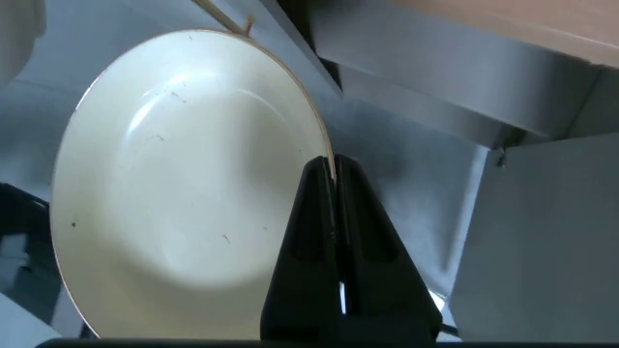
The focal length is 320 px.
the spot at pixel (391, 140) depth estimate ... 91.3 cm.
the spot at pixel (418, 247) camera range ... 90.3 cm.
depth to the spot at pixel (542, 87) ... 43.3 cm.
nearest pick (the spot at pixel (580, 75), the spot at pixel (49, 126)) ... The spot at pixel (580, 75).
farther from camera (the spot at pixel (538, 173) vs the spot at pixel (442, 281)) ... The spot at pixel (442, 281).
the spot at pixel (538, 173) to the spot at pixel (391, 140) dist ... 45.9 cm.
